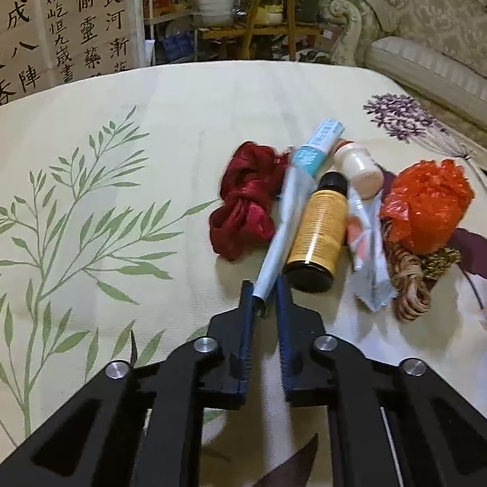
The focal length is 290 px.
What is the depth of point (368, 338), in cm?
12.1
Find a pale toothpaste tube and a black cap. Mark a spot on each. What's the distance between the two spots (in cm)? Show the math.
Pale toothpaste tube: at (292, 194), depth ≈ 15.0 cm
Black cap: at (334, 182), depth ≈ 15.6 cm
Offset in the image plane ≈ 2.5 cm
Depth offset = 15.6 - 15.0 = 0.6 cm
Straight-line distance = √(offset in the image plane² + depth offset²) = √(2.5² + 0.6²) = 2.6 cm
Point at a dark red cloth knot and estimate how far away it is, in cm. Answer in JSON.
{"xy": [244, 203], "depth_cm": 14.0}
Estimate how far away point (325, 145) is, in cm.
19.8
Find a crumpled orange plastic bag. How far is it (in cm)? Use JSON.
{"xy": [428, 203], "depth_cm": 11.5}
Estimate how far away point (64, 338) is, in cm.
10.4
